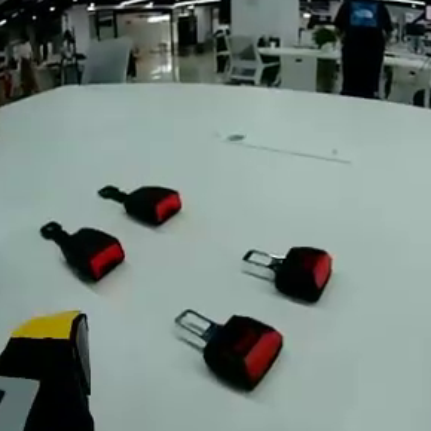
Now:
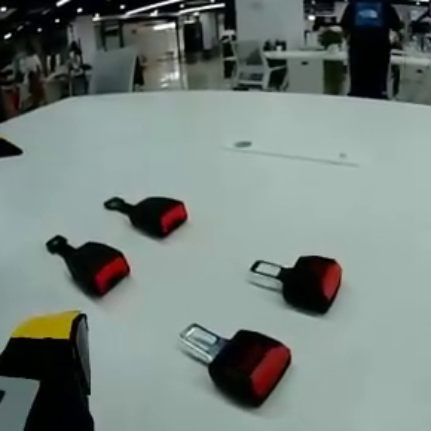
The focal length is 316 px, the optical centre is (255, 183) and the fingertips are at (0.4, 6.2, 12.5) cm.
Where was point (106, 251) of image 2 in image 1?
[101, 238]
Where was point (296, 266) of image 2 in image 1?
[287, 257]
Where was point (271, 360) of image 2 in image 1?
[264, 345]
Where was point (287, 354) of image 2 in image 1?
[279, 339]
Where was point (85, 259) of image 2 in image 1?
[80, 245]
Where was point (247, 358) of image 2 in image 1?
[241, 343]
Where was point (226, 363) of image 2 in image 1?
[220, 347]
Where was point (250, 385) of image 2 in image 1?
[244, 369]
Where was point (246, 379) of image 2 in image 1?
[240, 363]
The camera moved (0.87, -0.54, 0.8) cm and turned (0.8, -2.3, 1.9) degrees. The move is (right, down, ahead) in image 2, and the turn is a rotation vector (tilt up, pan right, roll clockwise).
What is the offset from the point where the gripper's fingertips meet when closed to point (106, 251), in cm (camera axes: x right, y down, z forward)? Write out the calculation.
Match in image 1: (101, 238)
Lens distortion: large, but it mostly cancels out here
Corrected for the turn = (101, 238) rotated by (-0.8, 2.3, -1.9) degrees = (118, 246)
Parallax in x = 118 - 106 = 12 px
Pixels from centre = 118 - 255 = -137 px
Depth = (focal length × move right - pixels from centre × move ahead) / parallax = (316 × 0.87 - (-137) × 0.8) / 12 = (274.92 - (-109.6)) / 12 = 384.52 / 12 = 32.0 cm
Right of the camera ≈ -16.6 cm
Down from the camera ≈ 7.7 cm
From the fingertips = (right, down, depth) - fingertips = (-16.6, 7.7, 32.0) - (0.4, 6.2, 12.5) = (-17.0, 1.5, 19.5) cm
Between the fingers? no
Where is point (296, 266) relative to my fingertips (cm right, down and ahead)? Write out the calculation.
Match in image 1: (287, 257)
Lens distortion: small
Corrected for the turn = (287, 257) rotated by (-0.8, 2.3, -1.9) degrees = (303, 261)
Parallax in x = 303 - 296 = 7 px, too small to triangulate
Estimated depth ≈ 29.8 cm
Right of the camera ≈ 4.0 cm
Down from the camera ≈ 8.1 cm
From the fingertips = (right, down, depth) - fingertips = (4.0, 8.1, 29.8) - (0.4, 6.2, 12.5) = (3.6, 1.9, 17.3) cm
Between the fingers? no
